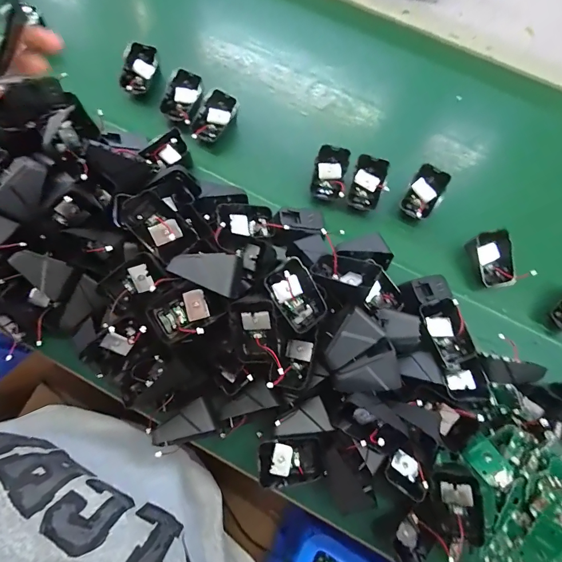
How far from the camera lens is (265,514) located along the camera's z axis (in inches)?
18.48

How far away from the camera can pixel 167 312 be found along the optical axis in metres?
0.34

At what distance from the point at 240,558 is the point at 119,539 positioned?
0.29m

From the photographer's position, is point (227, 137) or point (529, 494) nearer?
point (529, 494)

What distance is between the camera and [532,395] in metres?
0.37

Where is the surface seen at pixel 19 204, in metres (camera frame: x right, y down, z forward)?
(-0.277, -0.081, 0.372)

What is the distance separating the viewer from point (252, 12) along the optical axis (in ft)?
2.06

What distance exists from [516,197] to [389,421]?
1.798ft

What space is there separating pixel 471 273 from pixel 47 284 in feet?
1.65

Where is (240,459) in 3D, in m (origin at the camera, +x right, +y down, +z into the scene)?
(-0.044, 0.197, 0.388)

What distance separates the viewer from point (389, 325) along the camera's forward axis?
371mm

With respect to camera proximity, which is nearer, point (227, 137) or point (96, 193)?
point (96, 193)

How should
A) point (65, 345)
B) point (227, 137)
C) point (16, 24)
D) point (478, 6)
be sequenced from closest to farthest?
point (16, 24) → point (65, 345) → point (227, 137) → point (478, 6)

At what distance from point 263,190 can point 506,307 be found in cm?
38.1

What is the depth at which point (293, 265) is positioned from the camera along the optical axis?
1.150 ft

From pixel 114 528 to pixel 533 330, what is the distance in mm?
478

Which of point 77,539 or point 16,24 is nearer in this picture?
point 77,539

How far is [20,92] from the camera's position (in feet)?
1.35

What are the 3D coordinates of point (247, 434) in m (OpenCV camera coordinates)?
(-0.037, 0.170, 0.391)

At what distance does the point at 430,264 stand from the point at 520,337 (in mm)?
134

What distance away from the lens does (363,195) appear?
0.47 metres

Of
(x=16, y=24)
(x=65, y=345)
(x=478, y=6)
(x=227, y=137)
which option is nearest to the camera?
(x=16, y=24)

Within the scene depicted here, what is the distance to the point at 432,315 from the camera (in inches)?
15.76
